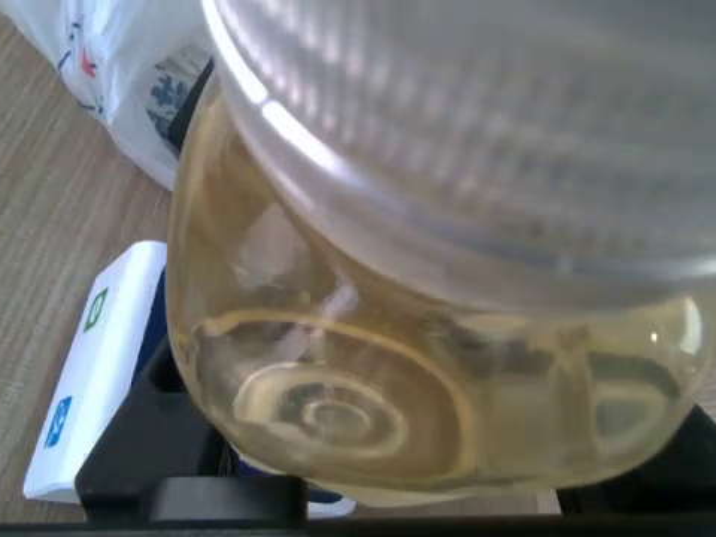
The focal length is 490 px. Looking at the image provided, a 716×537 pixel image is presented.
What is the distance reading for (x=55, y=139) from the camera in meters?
0.23

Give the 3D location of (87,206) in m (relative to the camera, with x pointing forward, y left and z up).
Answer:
(0.233, 0.133, 0.031)

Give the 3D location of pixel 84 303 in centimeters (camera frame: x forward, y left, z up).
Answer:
(21.5, 12.4, -1.6)

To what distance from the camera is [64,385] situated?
0.18 metres

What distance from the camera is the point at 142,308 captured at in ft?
0.57

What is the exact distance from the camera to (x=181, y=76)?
29.8 centimetres

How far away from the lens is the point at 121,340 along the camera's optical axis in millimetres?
168

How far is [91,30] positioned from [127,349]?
0.14 meters

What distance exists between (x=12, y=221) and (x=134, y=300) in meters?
0.08

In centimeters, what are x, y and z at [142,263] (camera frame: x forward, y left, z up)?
(18.6, 8.4, 0.2)

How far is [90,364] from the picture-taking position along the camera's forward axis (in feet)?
0.56

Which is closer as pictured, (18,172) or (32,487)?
(32,487)

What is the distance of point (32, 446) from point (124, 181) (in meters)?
0.14

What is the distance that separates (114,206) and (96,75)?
0.06 metres

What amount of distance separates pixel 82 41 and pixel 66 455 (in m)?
0.18

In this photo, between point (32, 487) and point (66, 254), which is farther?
point (66, 254)

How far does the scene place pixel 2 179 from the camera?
0.21m

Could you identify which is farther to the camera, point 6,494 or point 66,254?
point 66,254

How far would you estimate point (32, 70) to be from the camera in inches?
9.39

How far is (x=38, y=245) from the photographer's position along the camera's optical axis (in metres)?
0.21
